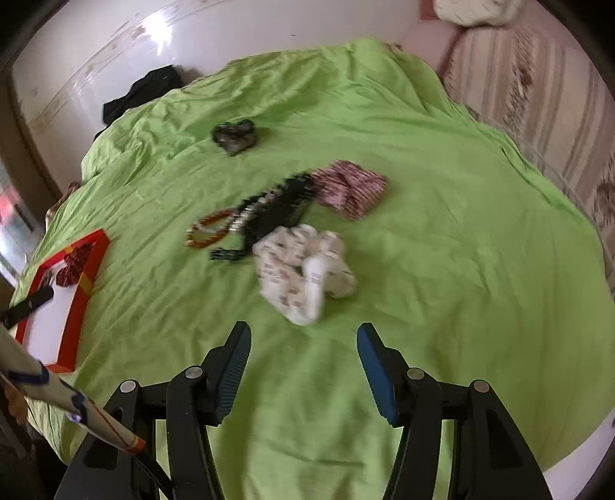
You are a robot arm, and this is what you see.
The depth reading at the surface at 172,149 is 49.2 centimeters.
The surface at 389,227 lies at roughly 23.4 centimeters from the camera.
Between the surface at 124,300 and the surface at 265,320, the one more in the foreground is the surface at 265,320.
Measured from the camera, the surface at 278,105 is 44.3 centimeters away.
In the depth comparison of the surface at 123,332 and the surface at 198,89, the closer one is the surface at 123,332.
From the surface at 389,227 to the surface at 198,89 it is 58.3 centimeters.
